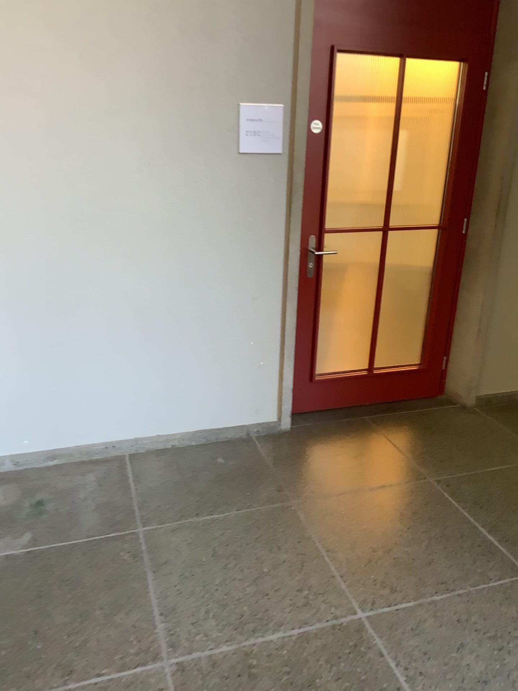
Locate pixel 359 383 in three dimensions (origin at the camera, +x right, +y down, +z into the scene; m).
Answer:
(0.62, 0.28, 3.53)

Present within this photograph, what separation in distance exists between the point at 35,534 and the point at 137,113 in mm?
1825

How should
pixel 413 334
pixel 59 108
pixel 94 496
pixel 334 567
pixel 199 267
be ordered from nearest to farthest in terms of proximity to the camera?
pixel 334 567, pixel 59 108, pixel 94 496, pixel 199 267, pixel 413 334

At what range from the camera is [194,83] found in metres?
2.52

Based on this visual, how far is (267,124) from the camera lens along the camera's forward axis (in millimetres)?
2664

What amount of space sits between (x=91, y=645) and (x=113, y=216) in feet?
5.64

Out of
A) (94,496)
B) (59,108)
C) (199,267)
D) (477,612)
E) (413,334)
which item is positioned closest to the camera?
(477,612)

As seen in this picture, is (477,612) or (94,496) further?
(94,496)

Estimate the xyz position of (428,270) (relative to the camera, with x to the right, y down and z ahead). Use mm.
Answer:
(1030, -409, 3453)

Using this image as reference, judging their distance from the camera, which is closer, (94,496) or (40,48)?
(40,48)

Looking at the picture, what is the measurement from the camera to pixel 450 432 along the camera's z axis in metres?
3.27

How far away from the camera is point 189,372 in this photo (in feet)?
9.78

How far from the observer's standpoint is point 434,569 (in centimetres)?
223

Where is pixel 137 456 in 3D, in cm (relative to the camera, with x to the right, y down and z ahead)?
(-62, 61, 294)

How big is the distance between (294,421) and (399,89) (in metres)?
1.88

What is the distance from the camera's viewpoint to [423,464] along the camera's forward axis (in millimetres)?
2943

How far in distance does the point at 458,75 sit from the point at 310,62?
2.98 feet

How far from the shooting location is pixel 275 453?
3016mm

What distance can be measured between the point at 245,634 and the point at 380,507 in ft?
3.04

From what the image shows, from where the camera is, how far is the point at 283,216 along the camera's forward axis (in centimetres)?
292

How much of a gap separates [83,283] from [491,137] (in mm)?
2300

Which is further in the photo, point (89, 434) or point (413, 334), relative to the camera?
point (413, 334)

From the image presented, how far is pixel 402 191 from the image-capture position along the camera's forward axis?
3186 mm
